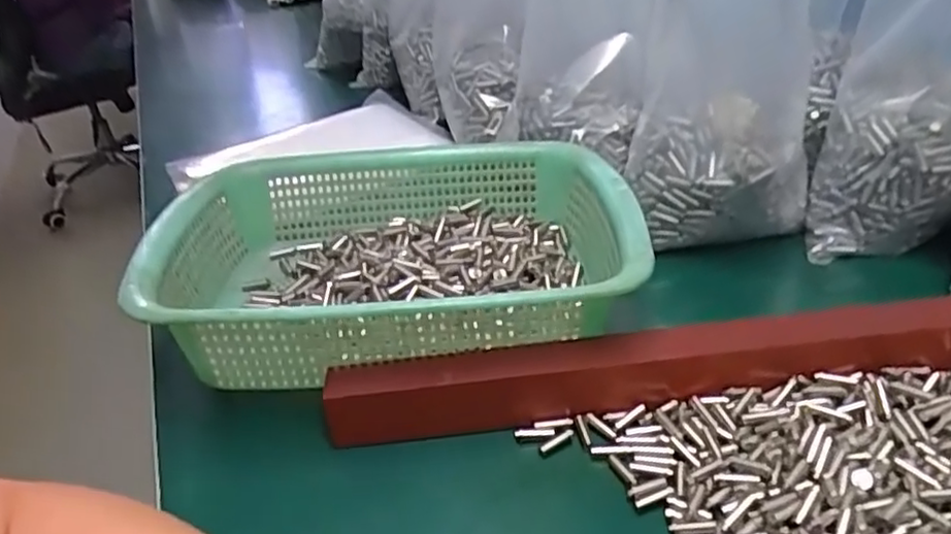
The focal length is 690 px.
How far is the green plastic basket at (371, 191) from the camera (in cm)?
45.6
